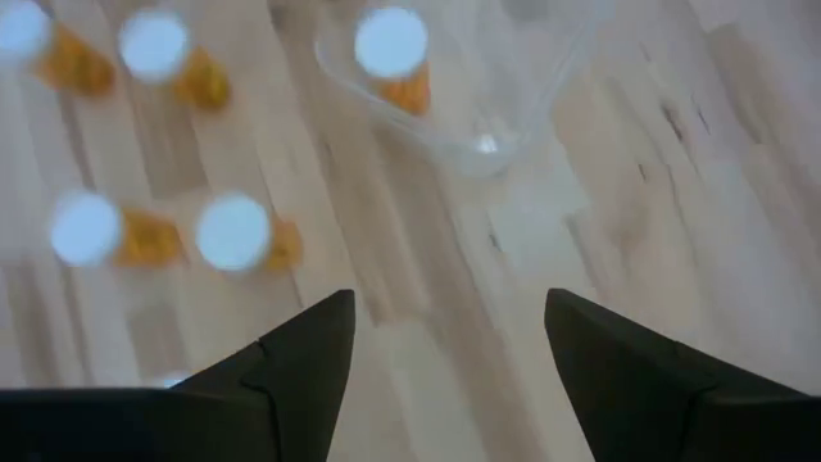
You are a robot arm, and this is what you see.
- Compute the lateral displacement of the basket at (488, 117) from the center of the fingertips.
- Looks like 4.6 centimeters to the right.
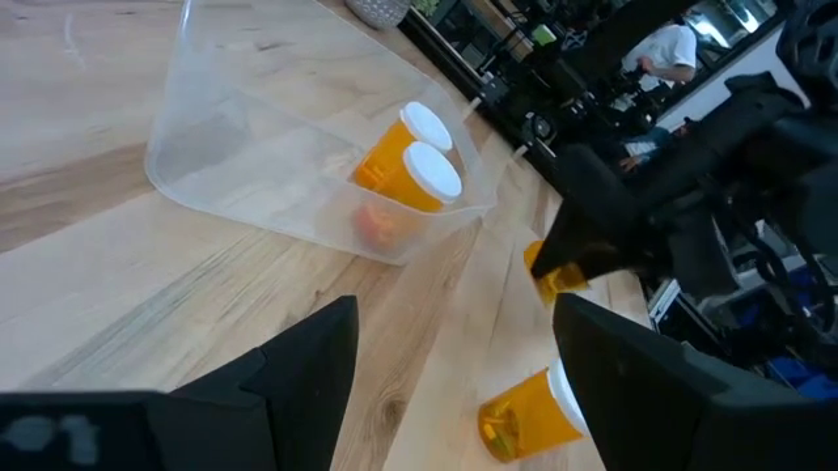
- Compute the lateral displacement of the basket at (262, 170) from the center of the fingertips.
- Looks like 8.8 centimeters to the left.
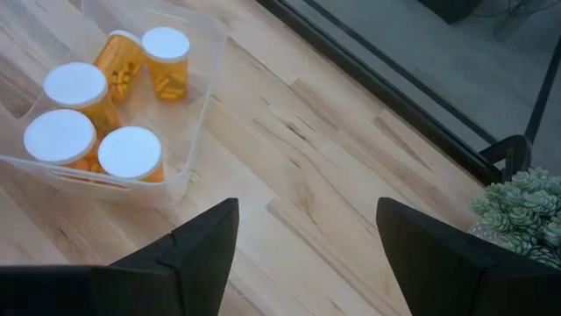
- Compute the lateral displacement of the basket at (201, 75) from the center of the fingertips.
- Looks like 11.3 centimeters to the left.
